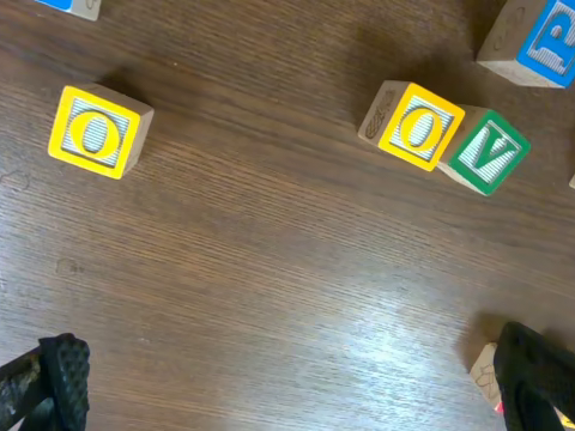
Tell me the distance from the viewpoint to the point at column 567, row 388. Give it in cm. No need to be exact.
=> Around 7 cm.
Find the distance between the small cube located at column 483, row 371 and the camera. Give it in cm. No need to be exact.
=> Around 26 cm.
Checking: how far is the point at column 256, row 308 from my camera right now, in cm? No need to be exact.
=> Around 23 cm.
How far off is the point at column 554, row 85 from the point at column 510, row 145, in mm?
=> Around 31 mm.
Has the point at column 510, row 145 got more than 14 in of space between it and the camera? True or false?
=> False.
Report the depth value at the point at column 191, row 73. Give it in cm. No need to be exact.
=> Around 18 cm.
